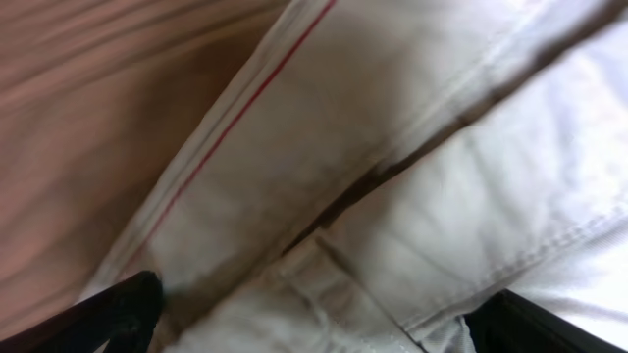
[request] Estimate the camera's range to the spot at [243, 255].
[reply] 10.0 cm
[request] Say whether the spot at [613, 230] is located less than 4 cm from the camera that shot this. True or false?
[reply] false
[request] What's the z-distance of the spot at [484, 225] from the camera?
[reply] 9.2 cm
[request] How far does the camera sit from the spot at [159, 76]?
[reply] 8.5 cm
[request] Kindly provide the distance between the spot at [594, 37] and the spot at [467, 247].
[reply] 6.2 cm
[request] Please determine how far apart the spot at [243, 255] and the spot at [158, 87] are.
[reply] 5.5 cm
